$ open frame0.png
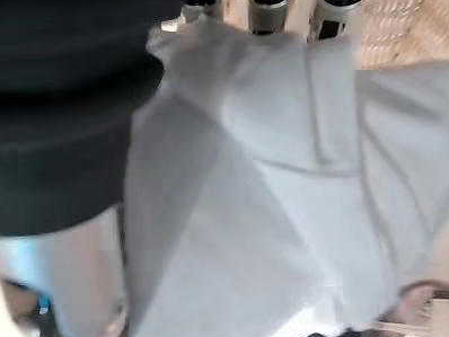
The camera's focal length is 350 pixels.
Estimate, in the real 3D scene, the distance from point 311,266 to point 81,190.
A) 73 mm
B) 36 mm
A)
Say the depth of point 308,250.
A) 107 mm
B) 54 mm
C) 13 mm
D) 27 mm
A)
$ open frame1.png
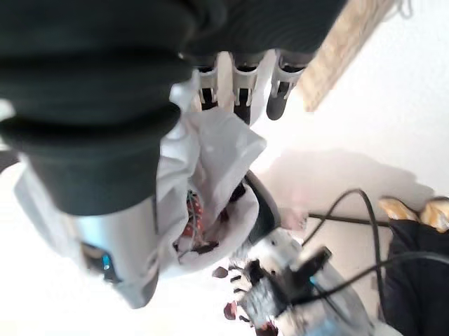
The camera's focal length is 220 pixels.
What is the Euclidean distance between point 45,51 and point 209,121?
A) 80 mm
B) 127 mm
B)
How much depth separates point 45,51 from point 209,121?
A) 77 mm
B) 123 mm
B)
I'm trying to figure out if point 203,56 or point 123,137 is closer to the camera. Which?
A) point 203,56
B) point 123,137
B)
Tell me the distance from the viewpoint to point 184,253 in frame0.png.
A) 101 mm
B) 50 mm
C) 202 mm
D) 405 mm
A)
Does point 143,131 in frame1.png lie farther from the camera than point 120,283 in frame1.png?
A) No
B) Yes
A)
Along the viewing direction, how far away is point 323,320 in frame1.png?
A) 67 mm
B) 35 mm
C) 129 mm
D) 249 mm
D)
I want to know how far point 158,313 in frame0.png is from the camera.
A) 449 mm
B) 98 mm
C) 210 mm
B)
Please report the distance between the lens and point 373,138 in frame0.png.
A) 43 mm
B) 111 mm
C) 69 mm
B)
